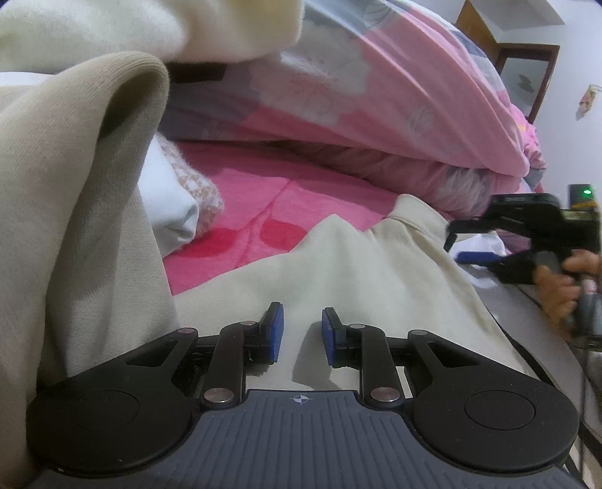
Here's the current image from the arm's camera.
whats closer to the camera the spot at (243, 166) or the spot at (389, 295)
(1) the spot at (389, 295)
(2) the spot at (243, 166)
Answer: (1) the spot at (389, 295)
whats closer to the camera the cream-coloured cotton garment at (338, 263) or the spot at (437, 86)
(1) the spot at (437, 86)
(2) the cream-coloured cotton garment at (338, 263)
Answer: (2) the cream-coloured cotton garment at (338, 263)
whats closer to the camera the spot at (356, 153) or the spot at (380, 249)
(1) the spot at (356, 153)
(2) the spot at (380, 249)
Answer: (2) the spot at (380, 249)
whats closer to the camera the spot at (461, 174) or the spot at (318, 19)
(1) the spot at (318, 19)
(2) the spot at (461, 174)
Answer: (1) the spot at (318, 19)
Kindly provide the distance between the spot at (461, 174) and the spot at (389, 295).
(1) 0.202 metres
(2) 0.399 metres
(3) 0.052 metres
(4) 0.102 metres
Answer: (2) 0.399 metres
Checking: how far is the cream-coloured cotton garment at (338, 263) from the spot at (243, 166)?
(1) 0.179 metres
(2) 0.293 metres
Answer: (1) 0.179 metres
